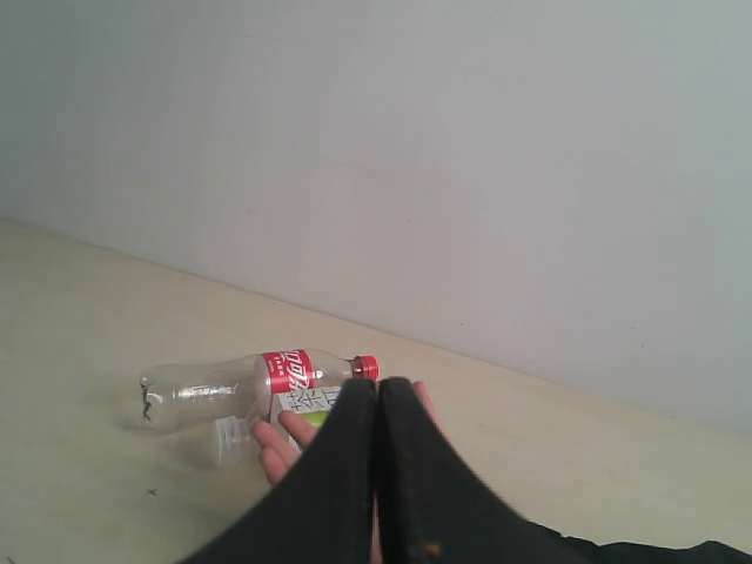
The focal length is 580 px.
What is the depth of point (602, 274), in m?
0.675
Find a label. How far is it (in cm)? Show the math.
Pixel: (290, 367)
Endpoints: (269, 374), (313, 367)
Apparent size = sqrt((313 - 269)^2 + (374 - 367)^2) = 45 px
Actual size ≈ 4.6 cm
Depth = focal length * actual size / apparent size = 580 * 4.6 / 45 = 59.3 cm
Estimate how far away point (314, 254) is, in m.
0.796
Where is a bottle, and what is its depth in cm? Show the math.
Pixel: (183, 396)
Endpoints: (142, 401), (378, 373)
Apparent size = sqrt((378 - 142)^2 + (401 - 373)^2) = 238 px
Actual size ≈ 23.8 cm
Depth = focal length * actual size / apparent size = 580 * 23.8 / 238 = 58.0 cm
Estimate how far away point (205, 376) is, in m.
0.592
